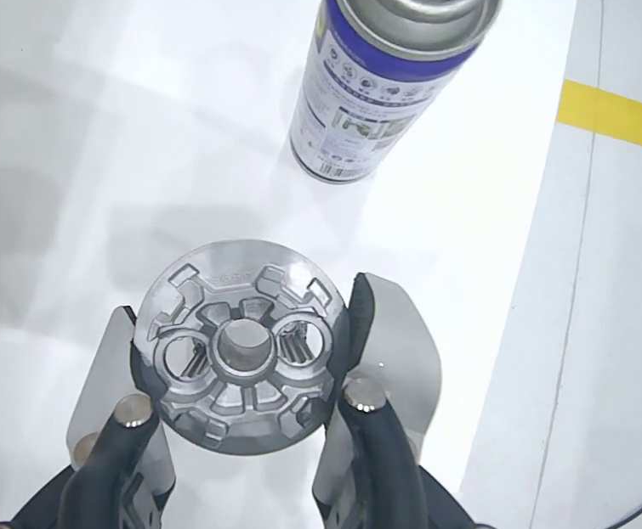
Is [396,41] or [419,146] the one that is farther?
[419,146]

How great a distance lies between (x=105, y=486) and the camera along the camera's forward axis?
61 mm

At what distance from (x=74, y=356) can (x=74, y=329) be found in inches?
0.50

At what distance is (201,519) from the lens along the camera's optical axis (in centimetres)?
17.5

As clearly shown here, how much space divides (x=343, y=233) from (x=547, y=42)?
0.152 meters

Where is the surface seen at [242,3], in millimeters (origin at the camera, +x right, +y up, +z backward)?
(-39, 128, -206)

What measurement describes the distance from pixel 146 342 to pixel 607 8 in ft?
4.256

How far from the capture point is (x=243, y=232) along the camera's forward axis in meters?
0.193

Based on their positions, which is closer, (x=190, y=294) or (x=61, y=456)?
(x=190, y=294)

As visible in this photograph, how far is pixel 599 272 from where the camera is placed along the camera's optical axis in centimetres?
85.7

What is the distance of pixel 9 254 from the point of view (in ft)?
0.571

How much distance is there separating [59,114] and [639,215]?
104.1 centimetres

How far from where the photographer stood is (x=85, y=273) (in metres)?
0.179

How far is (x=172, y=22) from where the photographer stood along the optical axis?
0.199m

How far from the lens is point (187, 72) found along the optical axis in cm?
19.7

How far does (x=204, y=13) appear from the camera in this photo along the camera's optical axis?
20.2cm

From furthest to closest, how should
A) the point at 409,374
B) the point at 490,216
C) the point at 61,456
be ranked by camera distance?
1. the point at 490,216
2. the point at 61,456
3. the point at 409,374

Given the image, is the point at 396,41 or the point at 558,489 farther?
the point at 558,489

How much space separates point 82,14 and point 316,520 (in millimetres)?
271

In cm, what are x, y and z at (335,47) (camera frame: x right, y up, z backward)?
(0.3, 5.8, -11.6)

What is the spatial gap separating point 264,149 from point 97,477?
0.536ft

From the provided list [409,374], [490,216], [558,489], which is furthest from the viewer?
[558,489]

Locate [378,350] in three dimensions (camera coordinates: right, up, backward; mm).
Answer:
(12, -20, -91)
